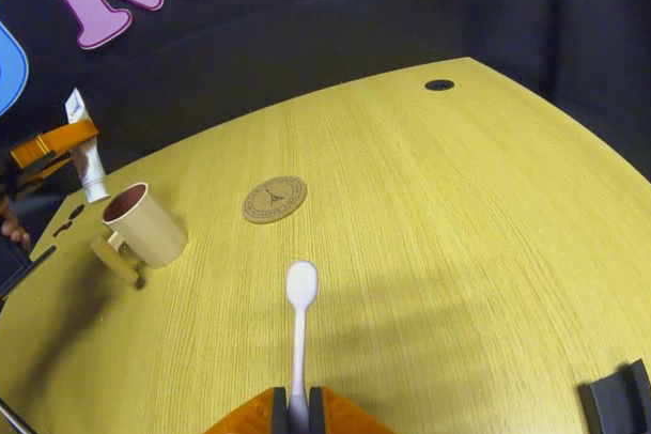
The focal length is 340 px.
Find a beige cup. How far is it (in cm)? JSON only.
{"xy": [146, 231], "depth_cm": 40.2}
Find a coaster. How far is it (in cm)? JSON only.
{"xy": [275, 199], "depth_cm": 44.2}
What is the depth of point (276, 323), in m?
0.309
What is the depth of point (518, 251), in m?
0.251
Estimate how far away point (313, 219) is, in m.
0.388
